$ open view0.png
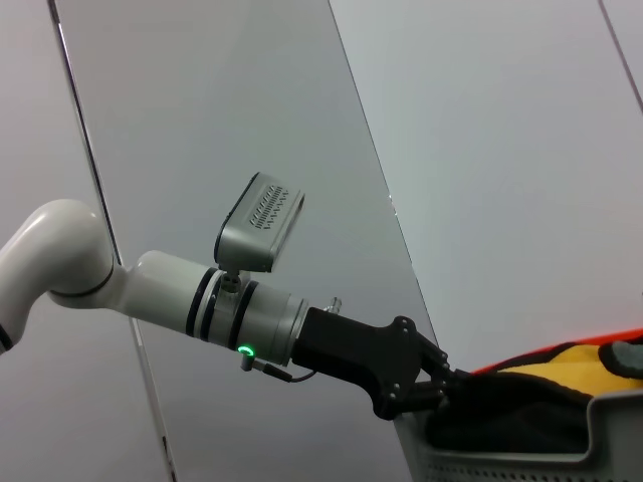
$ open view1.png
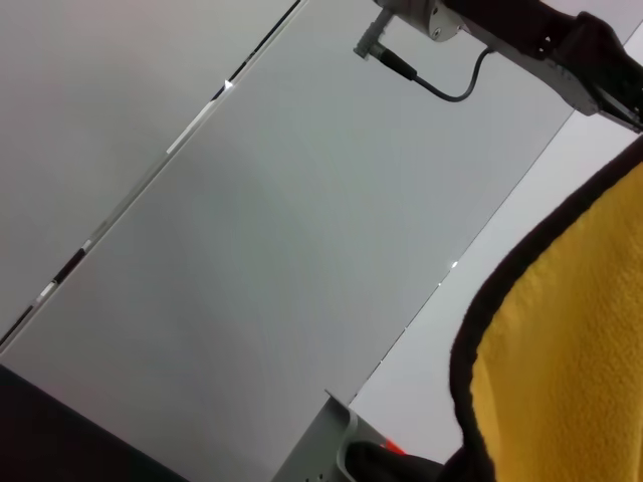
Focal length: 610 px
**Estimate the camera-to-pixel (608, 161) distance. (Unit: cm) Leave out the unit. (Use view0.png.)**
60.2

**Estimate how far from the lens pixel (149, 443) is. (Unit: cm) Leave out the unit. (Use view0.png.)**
70.5

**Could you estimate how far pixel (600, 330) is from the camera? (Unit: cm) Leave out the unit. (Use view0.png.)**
63.3

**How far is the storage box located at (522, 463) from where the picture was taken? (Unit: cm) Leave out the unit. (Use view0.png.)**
40.6

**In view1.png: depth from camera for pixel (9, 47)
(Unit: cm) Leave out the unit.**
56.5

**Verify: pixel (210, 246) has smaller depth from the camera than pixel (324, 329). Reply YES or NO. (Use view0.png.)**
NO

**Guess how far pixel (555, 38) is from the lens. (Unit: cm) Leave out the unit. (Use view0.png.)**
63.3

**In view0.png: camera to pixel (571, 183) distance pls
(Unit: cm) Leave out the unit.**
64.0

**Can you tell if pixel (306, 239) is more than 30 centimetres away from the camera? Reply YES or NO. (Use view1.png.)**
YES

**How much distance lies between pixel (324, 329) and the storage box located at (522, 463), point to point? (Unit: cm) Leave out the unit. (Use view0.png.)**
17.5

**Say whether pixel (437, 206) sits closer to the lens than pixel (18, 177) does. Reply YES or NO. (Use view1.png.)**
NO

